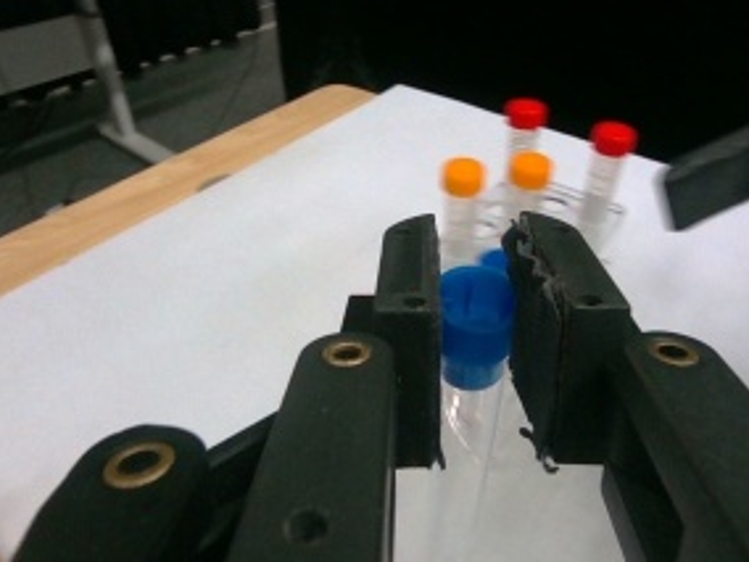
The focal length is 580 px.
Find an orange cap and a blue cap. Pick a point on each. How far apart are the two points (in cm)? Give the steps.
Orange cap: pixel (462, 178), depth ≈ 27.7 cm
Blue cap: pixel (478, 296), depth ≈ 9.1 cm
Gap in the image plane ≈ 4.2 cm
Depth gap = 27.7 − 9.1 = 18.6 cm
Straight-line distance = √(gap in the image plane² + depth gap²) = √(4.2² + 18.6²) = 19.1 cm
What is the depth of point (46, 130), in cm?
182.8
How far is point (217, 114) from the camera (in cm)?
194.6
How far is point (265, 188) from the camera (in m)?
0.481
